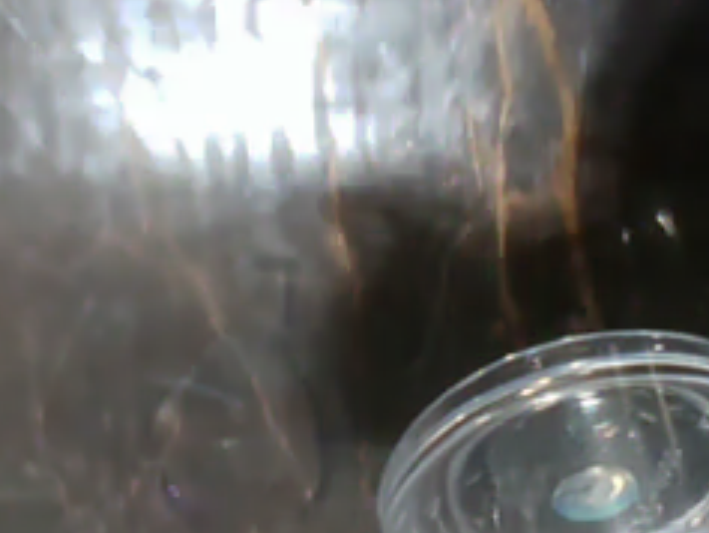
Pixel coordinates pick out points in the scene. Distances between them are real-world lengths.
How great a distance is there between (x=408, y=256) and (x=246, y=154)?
0.124 feet

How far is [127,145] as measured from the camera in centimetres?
26.8

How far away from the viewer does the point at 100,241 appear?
27.4cm

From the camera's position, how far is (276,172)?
26.8 cm

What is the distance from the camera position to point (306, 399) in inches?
11.10

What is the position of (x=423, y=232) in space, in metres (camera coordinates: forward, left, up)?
(0.271, -0.014, 0.007)

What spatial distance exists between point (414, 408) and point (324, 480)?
25 millimetres

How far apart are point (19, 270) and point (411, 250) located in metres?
0.079

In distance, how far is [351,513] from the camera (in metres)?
0.289

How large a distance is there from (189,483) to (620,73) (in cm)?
12.3

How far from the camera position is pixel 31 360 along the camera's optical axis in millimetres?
281

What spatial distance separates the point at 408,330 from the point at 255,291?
32 millimetres

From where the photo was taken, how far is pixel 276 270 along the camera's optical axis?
0.274m

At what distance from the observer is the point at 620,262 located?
27.1 cm

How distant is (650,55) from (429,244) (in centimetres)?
5.7

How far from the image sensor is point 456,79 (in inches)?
10.31

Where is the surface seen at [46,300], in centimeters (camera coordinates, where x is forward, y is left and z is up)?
(27.8, 6.2, -0.7)

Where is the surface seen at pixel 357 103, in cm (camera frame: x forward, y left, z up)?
(26.4, -0.1, 3.2)
